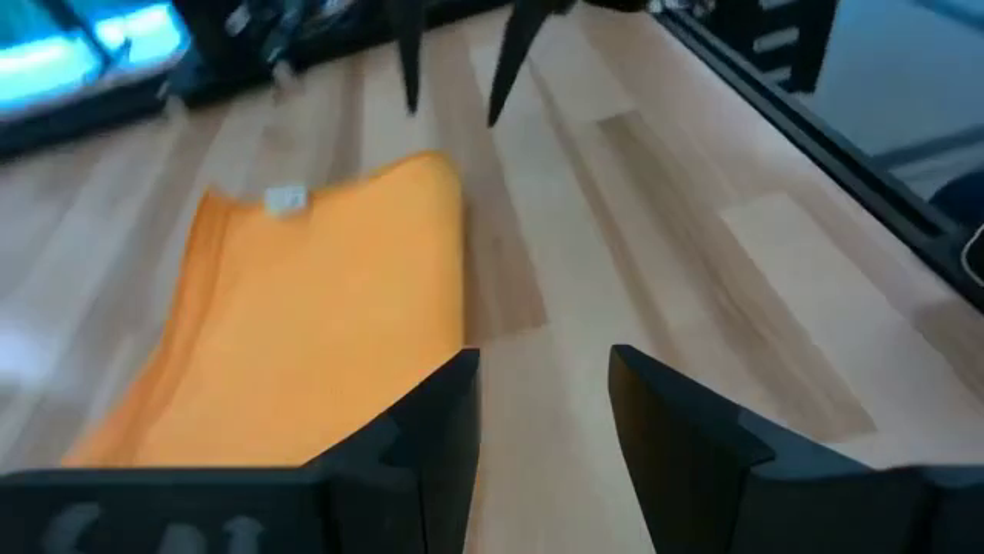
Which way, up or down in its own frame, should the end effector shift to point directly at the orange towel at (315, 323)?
down

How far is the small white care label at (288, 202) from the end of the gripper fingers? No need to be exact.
10 in

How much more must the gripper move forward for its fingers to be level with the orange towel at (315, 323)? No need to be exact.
5 in

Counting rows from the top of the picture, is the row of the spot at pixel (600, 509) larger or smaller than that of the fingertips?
larger

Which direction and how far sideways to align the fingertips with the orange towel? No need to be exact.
4 in to the left

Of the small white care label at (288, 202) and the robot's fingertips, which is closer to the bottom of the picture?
the robot's fingertips

